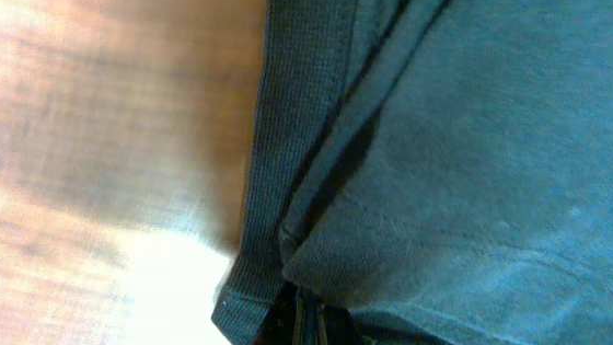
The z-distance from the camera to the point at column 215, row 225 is 9.3 cm.
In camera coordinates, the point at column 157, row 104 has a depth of 8.1 cm.
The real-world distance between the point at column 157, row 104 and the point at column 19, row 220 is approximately 4.9 cm.
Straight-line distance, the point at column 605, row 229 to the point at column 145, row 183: 13.2 cm.
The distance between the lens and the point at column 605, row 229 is 10.5 cm.
